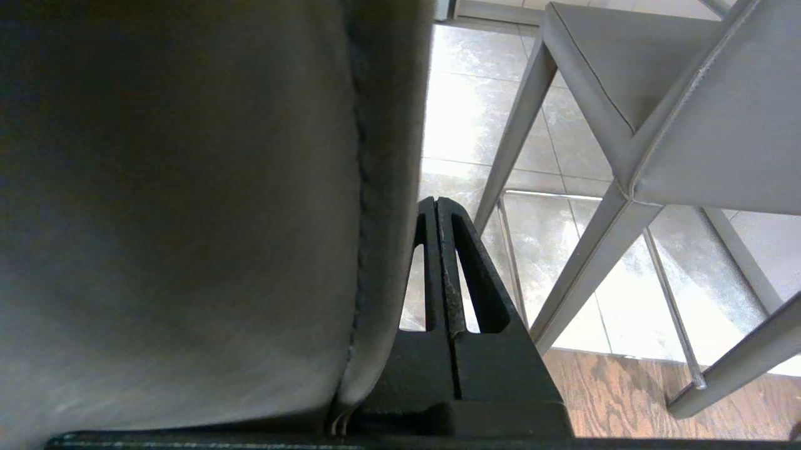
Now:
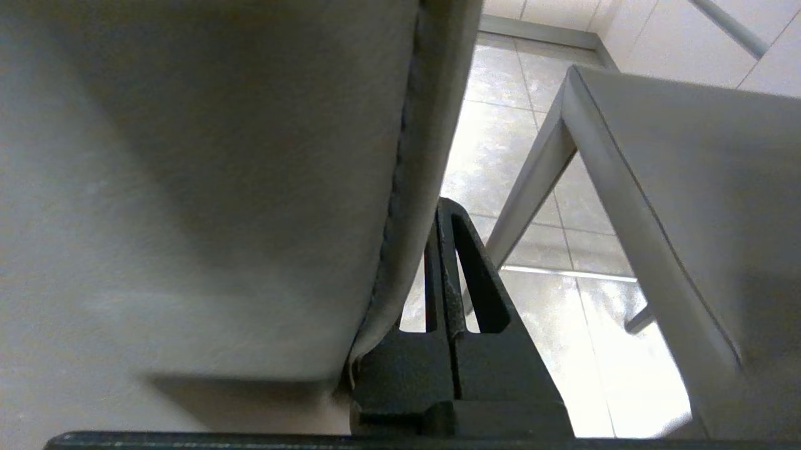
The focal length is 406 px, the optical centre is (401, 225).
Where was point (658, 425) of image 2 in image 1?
[639, 320]
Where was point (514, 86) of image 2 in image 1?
[517, 64]
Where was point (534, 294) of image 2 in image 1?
[535, 224]
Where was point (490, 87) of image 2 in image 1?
[496, 65]
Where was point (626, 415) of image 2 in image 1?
[614, 312]
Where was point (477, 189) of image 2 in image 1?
[485, 145]
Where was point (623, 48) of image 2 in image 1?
hidden
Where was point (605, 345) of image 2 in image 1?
hidden
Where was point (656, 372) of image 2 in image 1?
[639, 283]
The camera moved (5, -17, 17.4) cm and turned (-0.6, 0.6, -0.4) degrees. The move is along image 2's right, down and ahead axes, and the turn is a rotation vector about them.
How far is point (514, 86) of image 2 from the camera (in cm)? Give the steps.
Match in image 1: (517, 64)
Lens distortion: small
With the camera's turn undone = (517, 64) rotated by (0.6, -0.6, 0.4) degrees = (514, 60)
Parallax in y = 60 - 86 = -26 px
Pixels from centre = 60 - 225 = -165 px
Depth = (focal length * move down - pixels from centre * move ahead) / parallax = (406 * (-17) - (-165) * 17.4) / (-26) = (-6902 - (-2871)) / (-26) = -4031 / (-26) = 155.0 cm
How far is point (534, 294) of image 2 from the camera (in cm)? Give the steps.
Match in image 1: (535, 224)
Lens distortion: small
With the camera's turn undone = (535, 224) rotated by (0.6, -0.6, 0.4) degrees = (530, 221)
Parallax in y = 221 - 294 = -73 px
Pixels from centre = 221 - 225 = -4 px
Depth = (focal length * move down - pixels from centre * move ahead) / parallax = (406 * (-17) - (-4) * 17.4) / (-73) = (-6902 - (-69.6)) / (-73) = -6832.4 / (-73) = 93.6 cm
